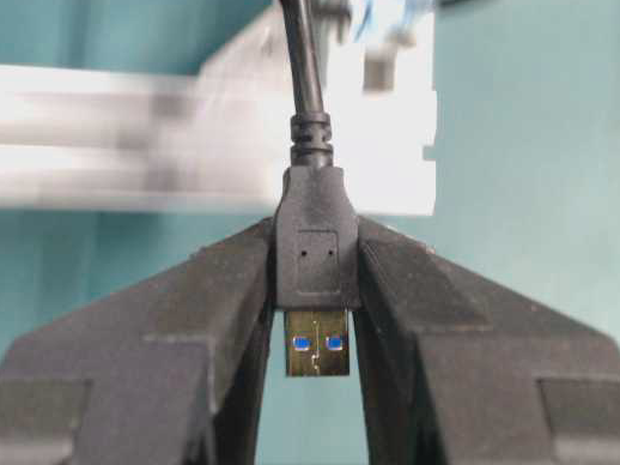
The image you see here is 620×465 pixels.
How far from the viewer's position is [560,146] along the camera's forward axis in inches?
9.37

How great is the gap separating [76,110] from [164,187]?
0.027 metres

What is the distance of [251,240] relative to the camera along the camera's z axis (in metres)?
0.126

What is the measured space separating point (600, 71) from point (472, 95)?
45 millimetres

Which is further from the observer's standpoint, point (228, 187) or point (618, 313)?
point (618, 313)

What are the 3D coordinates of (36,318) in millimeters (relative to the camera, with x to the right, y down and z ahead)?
(-72, 23, 200)

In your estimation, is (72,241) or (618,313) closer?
(72,241)

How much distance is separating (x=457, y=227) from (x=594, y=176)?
1.93 inches

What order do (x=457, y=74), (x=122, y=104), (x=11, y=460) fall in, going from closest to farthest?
(x=11, y=460)
(x=122, y=104)
(x=457, y=74)

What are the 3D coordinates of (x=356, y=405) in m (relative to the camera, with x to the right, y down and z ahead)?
(0.013, 0.051, 0.224)

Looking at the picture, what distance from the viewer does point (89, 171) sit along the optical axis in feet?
0.585

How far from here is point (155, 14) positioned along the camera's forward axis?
0.204m

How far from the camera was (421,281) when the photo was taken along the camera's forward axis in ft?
0.340

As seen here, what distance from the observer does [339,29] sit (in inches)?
7.39

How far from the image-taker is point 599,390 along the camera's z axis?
7.5 cm

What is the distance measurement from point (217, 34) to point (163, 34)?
0.015 meters

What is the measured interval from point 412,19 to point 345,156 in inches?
1.49

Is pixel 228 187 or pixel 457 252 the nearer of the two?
pixel 228 187

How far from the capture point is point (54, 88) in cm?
17.5

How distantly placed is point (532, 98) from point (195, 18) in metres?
0.105

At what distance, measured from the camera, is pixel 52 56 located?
0.198 meters

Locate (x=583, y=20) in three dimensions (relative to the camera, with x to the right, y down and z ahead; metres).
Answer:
(0.086, -0.066, 0.238)

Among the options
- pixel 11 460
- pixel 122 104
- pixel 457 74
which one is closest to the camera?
pixel 11 460
